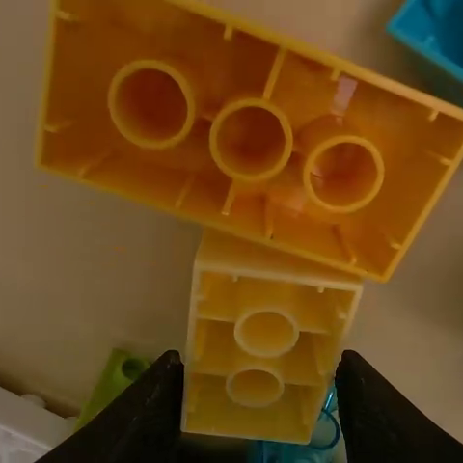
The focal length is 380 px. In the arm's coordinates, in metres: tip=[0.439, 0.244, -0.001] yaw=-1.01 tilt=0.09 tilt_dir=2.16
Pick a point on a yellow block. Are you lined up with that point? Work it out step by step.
Yellow block: pixel (264, 358)
Spot straight below the gripper: (259, 371)
Offset right in the picture: about 0.002 m
Offset up in the picture: about 0.013 m
Picture right, in the arm's axes = (cos(yaw), sin(yaw)) = (cos(-1.01), sin(-1.01)) = (0.532, -0.847)
Picture up, in the arm's axes = (-sin(yaw), cos(yaw)) = (0.847, 0.532)
Move = offset right * picture right + offset up * picture up = 0.002 * (0.532, -0.847) + 0.013 * (0.847, 0.532) = (0.012, 0.005) m
Goal = tip + move = (0.439, 0.244) + (0.012, 0.005) = (0.451, 0.249) m
Distance to move = sqrt(0.012^2 + 0.005^2) = 0.013 m
Lined up (within 0.02 m)? 0.013 < 0.02, so yes
